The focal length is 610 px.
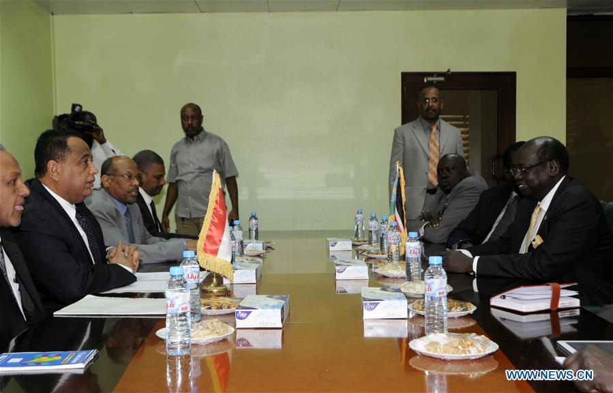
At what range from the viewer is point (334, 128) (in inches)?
283

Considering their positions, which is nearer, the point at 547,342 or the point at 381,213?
the point at 547,342

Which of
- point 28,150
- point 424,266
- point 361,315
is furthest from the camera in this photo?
point 28,150

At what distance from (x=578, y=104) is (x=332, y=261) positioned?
18.9ft

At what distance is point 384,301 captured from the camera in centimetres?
192

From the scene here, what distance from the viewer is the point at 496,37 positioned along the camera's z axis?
709cm

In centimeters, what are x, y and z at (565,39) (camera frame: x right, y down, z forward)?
(303, -184, 710)

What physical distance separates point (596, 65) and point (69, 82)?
6410 millimetres

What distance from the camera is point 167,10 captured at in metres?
6.93

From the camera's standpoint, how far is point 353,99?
715cm

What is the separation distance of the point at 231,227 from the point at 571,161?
5.43 m

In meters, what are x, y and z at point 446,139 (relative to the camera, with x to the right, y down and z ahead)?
(1.31, -0.53, 5.65)

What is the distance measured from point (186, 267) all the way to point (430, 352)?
866 millimetres

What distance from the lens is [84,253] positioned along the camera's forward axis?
277 cm

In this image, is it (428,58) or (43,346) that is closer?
(43,346)

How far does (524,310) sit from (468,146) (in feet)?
18.1

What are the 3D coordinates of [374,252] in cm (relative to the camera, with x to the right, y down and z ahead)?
(39, 32, 352)

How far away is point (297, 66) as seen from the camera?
7129mm

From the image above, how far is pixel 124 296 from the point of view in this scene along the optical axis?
2.40 metres

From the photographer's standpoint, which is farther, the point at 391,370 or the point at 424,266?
the point at 424,266

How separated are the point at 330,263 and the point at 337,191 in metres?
4.02

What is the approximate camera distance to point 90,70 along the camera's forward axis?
7.05 metres

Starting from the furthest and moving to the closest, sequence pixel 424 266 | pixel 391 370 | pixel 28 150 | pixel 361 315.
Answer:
pixel 28 150 → pixel 424 266 → pixel 361 315 → pixel 391 370
